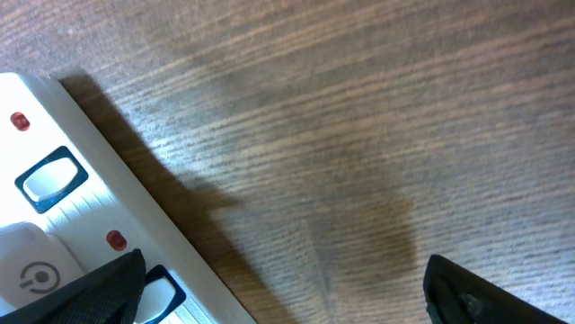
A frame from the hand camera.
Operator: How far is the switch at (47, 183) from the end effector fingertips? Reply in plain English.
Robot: About 0.089 metres.
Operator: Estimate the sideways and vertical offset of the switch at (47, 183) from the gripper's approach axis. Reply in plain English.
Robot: Go 0.085 metres to the left and 0.021 metres up.
